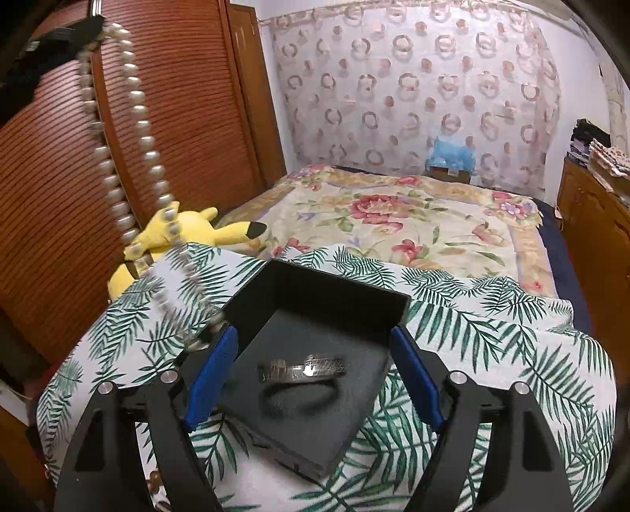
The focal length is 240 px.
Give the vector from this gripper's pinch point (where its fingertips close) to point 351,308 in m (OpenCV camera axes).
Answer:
(0.029, -0.003, 0.061)

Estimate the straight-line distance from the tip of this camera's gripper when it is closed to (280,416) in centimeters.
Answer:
8.6

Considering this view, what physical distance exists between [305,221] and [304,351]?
0.795 m

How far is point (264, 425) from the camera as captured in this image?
15.2 centimetres

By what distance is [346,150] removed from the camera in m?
1.883

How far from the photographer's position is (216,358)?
88 millimetres

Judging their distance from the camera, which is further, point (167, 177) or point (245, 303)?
point (167, 177)

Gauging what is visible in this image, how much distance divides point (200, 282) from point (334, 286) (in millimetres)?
206

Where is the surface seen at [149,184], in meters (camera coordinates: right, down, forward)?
(-0.636, -0.314, 0.739)

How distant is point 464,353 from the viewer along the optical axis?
6.63 inches

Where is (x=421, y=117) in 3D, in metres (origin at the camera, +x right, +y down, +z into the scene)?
(0.796, -1.100, 1.420)

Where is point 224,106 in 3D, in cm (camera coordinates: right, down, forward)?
(-43.3, -77.1, 93.5)

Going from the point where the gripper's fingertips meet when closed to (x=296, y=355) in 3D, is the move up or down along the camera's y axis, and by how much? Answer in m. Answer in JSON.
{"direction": "down", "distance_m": 0.042}

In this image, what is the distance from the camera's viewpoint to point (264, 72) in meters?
1.611

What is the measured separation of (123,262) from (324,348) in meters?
0.651

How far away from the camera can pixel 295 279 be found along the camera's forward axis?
21.0cm

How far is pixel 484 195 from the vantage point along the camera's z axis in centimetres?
91.7

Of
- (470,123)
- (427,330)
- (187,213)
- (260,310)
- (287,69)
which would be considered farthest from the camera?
(287,69)

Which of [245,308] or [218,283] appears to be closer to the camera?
[245,308]

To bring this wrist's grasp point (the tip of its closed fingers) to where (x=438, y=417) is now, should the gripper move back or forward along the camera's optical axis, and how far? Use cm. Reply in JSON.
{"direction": "back", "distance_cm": 7.2}

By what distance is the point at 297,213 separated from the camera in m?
1.006

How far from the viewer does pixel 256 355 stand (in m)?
0.205

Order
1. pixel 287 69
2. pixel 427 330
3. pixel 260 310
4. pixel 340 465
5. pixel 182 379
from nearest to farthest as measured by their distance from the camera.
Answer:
1. pixel 182 379
2. pixel 340 465
3. pixel 427 330
4. pixel 260 310
5. pixel 287 69

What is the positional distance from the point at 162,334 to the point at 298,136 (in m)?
2.167

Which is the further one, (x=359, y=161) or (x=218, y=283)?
(x=359, y=161)

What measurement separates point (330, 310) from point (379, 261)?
1.652 ft

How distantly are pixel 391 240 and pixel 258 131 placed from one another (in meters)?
0.958
